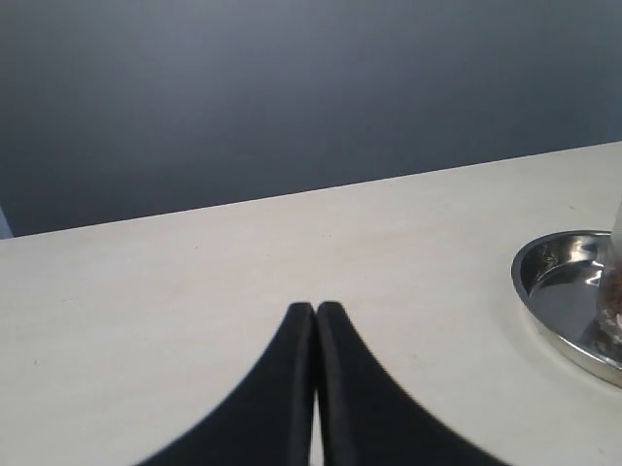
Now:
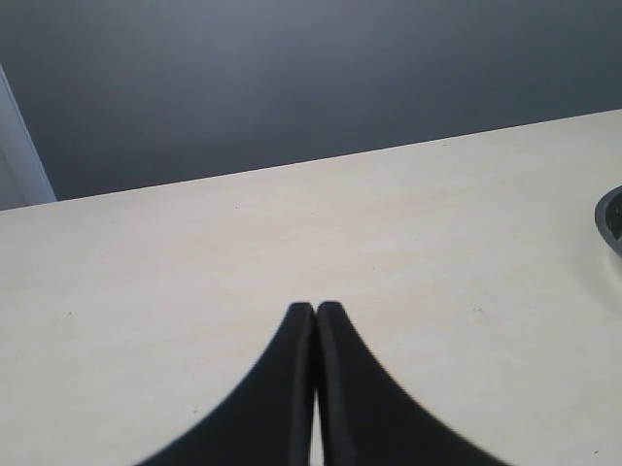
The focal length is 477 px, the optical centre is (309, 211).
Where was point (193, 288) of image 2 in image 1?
[158, 334]
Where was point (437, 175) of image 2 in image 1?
[383, 218]
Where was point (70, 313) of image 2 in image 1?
[39, 359]
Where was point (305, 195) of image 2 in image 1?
[263, 236]
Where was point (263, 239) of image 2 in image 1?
[224, 282]
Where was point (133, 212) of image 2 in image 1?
[96, 250]
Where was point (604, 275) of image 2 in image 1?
[517, 322]
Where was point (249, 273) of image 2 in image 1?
[210, 318]
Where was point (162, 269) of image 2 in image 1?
[128, 313]
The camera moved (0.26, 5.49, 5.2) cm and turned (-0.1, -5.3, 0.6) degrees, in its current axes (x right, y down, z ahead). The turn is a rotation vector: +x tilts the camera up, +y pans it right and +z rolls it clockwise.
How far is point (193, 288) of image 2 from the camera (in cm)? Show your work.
Match in image 1: (158, 334)
Lens distortion: small
Without the rotation = (158, 334) rotated by (0.1, 5.3, -0.6) degrees = (207, 331)
Parallax in y = 331 - 288 = 43 px
Pixels from centre = 331 - 211 = 120 px
Depth = (focal length * move down - pixels from centre * move ahead) / parallax = (477 * 5.49 - 120 * 5.2) / 43 = (2618.73 - 624) / 43 = 1994.73 / 43 = 46.4 cm
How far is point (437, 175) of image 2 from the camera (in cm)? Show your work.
Match in image 1: (383, 218)
Lens distortion: small
Without the rotation = (383, 218) rotated by (0.1, 5.3, -0.6) degrees = (429, 216)
Parallax in y = 216 - 175 = 41 px
Pixels from centre = 216 - 211 = 5 px
Depth = (focal length * move down - pixels from centre * move ahead) / parallax = (477 * 5.49 - 5 * 5.2) / 41 = (2618.73 - 26) / 41 = 2592.73 / 41 = 63.2 cm
